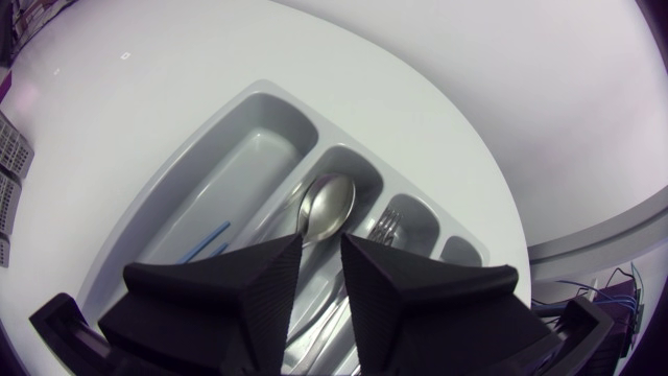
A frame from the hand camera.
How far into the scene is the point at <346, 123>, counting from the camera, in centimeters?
It's about 27.7 centimeters away.
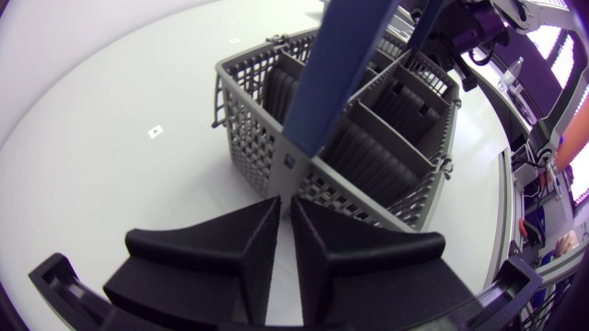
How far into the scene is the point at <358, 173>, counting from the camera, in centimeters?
It's about 16.2 centimeters away.
